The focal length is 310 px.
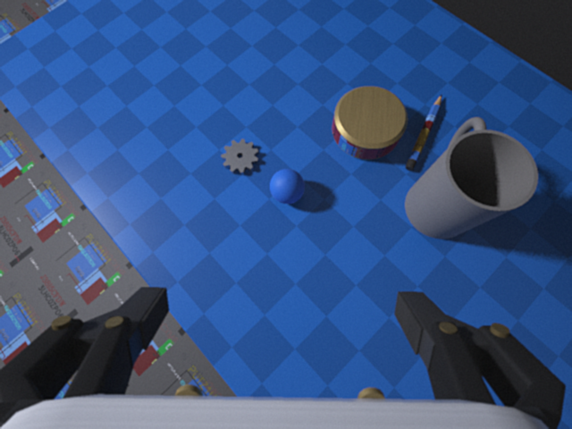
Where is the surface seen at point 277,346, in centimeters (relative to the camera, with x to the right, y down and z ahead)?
(-0.9, 13.7, 32.2)

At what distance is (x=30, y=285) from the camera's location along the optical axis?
1.148 metres

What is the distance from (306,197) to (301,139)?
0.078 m

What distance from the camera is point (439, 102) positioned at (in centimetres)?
39.1

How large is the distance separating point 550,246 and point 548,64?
38.7 centimetres

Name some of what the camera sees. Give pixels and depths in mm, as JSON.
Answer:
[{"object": "mug", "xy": [478, 175], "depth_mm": 324}, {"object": "ball", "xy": [287, 186], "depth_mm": 333}, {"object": "can", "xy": [369, 122], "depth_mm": 356}, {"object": "pencil", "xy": [424, 135], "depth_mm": 377}, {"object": "gear", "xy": [241, 162], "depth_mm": 378}]

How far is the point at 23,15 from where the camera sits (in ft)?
5.078

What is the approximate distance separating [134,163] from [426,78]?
39.7 centimetres

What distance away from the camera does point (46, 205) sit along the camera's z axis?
4.072 ft

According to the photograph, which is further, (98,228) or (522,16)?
(98,228)

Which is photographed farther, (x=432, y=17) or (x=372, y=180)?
(x=432, y=17)

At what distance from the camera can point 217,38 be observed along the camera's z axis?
445 mm

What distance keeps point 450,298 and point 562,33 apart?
48.6 cm

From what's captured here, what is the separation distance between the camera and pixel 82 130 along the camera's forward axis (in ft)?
1.340

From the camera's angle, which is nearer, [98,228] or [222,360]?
[222,360]

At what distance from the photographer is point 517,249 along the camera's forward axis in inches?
13.47

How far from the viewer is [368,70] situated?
16.53 inches

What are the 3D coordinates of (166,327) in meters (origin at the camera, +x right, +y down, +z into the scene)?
(-0.419, 0.397, 1.087)
